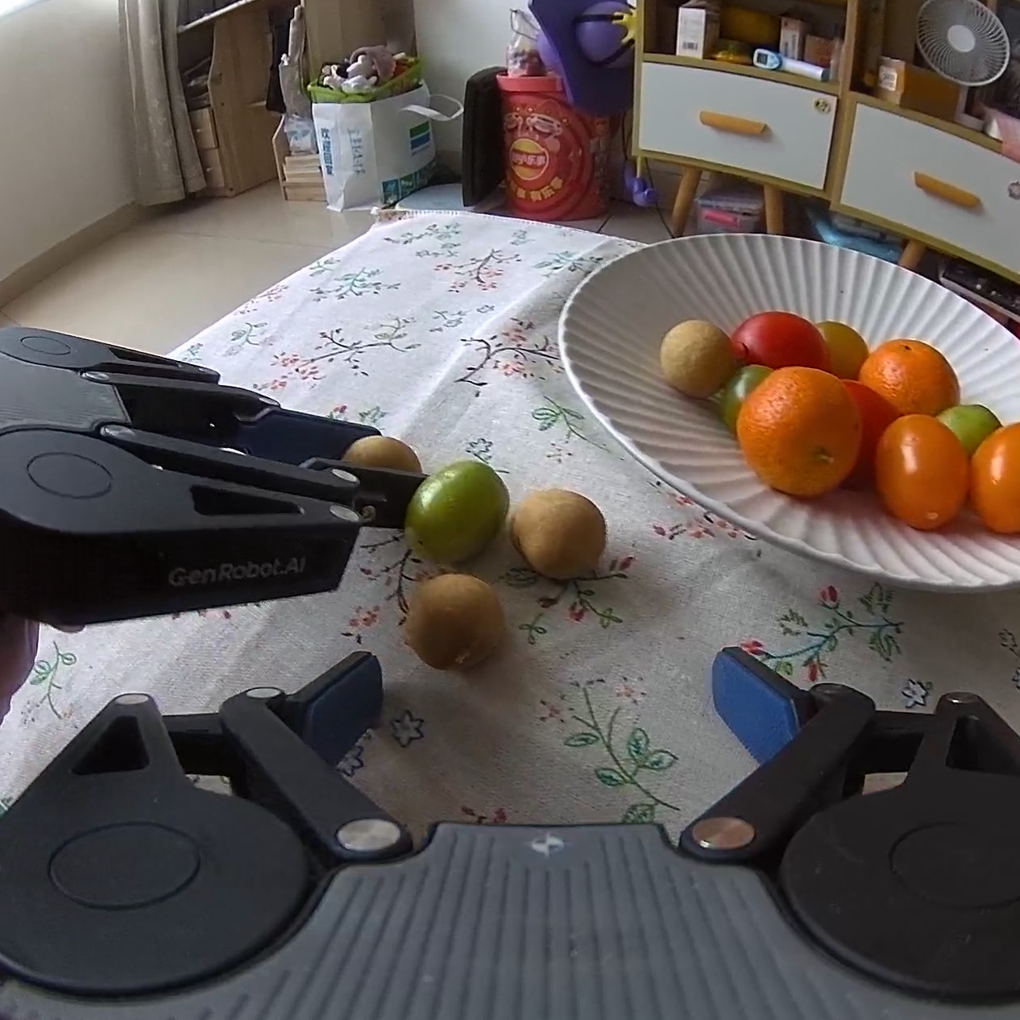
### A sideways reach starts at the orange tomato at (1017,469) and ends at the green fruit at (458,512). Which image direction is that, left or right?
Left

### Should the camera pan left to bring the orange tomato at (1017,469) to the centre of the shot?
No

